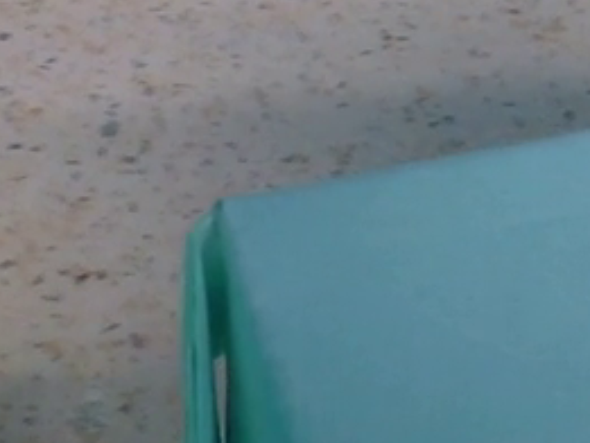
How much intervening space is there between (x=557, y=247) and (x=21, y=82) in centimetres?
17.5

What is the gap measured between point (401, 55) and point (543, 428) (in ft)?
0.60

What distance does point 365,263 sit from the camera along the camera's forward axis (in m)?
0.06

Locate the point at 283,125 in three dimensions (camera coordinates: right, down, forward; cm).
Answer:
(-0.3, -2.3, 21.4)

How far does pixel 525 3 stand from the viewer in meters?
0.24

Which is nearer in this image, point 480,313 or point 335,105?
point 480,313

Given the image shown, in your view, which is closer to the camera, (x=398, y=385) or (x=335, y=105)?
(x=398, y=385)

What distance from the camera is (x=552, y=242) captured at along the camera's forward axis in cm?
6.3

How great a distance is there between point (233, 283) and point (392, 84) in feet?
0.55

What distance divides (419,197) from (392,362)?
15 mm

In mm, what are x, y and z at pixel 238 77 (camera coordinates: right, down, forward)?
(-14, -35, 220)

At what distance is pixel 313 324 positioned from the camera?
5.9cm

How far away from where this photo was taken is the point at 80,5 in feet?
0.74

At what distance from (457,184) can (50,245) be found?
0.459ft

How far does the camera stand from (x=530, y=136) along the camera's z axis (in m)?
0.22

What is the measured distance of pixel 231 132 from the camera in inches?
8.31

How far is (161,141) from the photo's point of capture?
0.681 ft

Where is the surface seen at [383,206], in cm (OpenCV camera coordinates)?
(0.6, -0.1, 6.6)

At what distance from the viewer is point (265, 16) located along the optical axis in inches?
9.08

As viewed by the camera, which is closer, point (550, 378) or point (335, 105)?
point (550, 378)

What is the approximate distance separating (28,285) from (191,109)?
0.06 m
